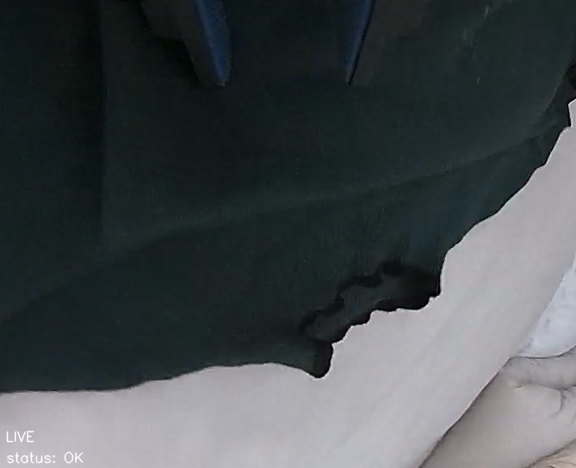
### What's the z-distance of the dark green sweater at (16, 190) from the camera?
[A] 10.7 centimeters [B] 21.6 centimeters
A

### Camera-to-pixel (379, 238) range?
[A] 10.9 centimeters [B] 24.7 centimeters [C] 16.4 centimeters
B

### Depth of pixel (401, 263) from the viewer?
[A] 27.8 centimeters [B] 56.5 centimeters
A

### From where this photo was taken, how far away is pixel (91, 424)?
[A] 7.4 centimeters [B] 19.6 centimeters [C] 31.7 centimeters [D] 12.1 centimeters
B

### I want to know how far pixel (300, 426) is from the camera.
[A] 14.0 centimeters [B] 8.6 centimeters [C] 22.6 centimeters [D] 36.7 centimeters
D

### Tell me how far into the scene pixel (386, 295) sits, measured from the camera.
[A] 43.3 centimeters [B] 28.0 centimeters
B

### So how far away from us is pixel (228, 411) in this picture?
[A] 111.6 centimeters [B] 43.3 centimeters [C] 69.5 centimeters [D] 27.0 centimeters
D

